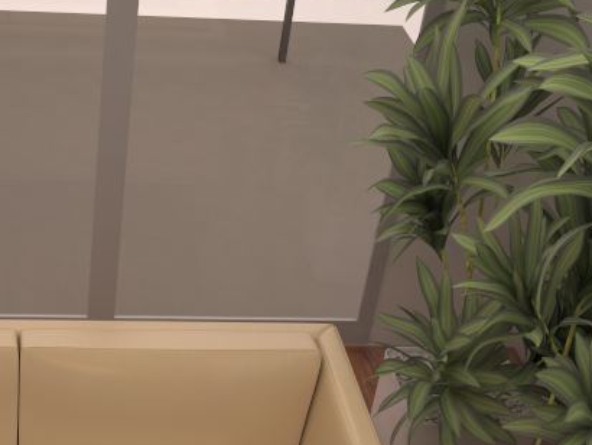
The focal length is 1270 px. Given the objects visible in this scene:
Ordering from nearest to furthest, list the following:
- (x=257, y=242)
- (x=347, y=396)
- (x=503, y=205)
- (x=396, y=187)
(x=503, y=205) → (x=347, y=396) → (x=396, y=187) → (x=257, y=242)

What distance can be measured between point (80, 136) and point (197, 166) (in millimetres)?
416

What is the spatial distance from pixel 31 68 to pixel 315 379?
145 centimetres

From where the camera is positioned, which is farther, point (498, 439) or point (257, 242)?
point (257, 242)

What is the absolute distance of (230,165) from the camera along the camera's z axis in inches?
175

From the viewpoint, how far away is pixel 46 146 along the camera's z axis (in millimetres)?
4261

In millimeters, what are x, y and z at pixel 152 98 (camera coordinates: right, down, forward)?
(-472, -402, 4256)

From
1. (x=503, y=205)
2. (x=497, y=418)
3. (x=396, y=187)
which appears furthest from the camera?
(x=497, y=418)

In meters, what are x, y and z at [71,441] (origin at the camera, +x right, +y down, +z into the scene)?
(-0.59, 0.57, 3.31)

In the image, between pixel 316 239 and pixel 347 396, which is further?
pixel 316 239

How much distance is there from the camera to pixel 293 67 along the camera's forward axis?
430cm

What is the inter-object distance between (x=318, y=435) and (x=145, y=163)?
4.53 feet

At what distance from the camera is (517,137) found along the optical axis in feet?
9.42

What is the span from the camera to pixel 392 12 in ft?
14.0

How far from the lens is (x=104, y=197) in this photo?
4392mm

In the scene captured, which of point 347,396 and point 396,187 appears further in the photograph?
point 396,187

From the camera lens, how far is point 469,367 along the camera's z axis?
3.86 m

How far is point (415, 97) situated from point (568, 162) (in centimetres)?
94

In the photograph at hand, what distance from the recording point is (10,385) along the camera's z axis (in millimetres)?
3234

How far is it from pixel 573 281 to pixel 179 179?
4.94ft

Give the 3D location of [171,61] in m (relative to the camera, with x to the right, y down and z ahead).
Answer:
(-0.40, -0.51, 4.20)

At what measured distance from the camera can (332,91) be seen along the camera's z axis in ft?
14.4

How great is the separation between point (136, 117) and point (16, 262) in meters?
0.68
